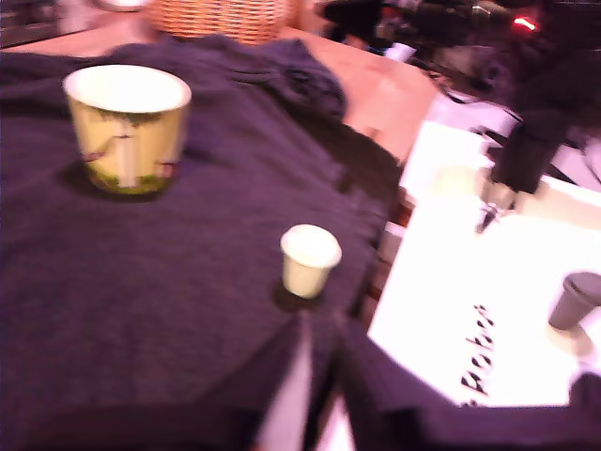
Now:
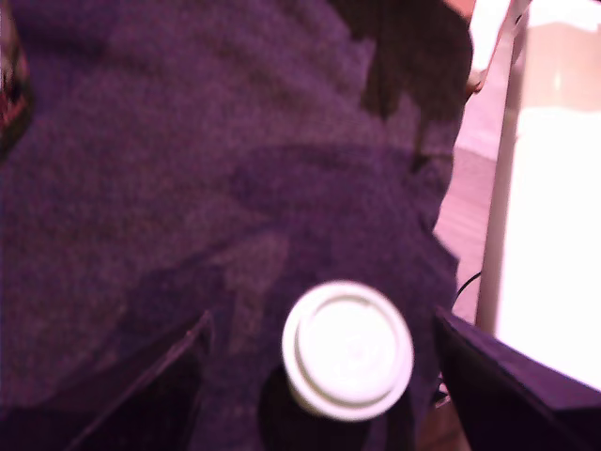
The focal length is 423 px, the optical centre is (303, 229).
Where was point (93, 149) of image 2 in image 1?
[201, 193]
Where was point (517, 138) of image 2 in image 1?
[416, 209]
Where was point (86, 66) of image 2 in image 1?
[199, 161]
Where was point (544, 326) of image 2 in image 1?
[412, 278]
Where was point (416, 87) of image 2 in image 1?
[363, 183]
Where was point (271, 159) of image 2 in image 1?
[284, 204]
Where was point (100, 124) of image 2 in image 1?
[205, 184]
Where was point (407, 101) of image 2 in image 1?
[357, 189]
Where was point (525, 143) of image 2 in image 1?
[419, 210]
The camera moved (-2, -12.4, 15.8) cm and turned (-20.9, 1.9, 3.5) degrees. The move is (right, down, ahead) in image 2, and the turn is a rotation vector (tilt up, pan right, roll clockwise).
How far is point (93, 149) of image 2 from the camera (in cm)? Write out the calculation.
Match in image 1: (201, 193)
Lens distortion: small
Corrected for the turn = (201, 193) rotated by (20.9, -1.9, -3.5) degrees = (167, 32)
Shift in y = 32 - 149 = -117 px
Pixels from centre = 32 - 229 = -197 px
Depth = (focal length * move down - pixels from centre * move ahead) / shift = (423 * (-12.4) - (-197) * 15.8) / (-117) = (-5245.2 - (-3112.6)) / (-117) = -2132.6 / (-117) = 18.2 cm
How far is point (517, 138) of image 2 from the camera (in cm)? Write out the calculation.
Match in image 1: (416, 209)
Lens distortion: small
Corrected for the turn = (416, 209) rotated by (20.9, -1.9, -3.5) degrees = (404, 38)
Shift in x = 404 - 517 = -113 px
Pixels from centre = 404 - 303 = 101 px
Depth = (focal length * move right - pixels from centre * move ahead) / shift = (423 * (-2) - 101 * 15.8) / (-113) = (-846 - 1595.8) / (-113) = -2441.8 / (-113) = 21.6 cm
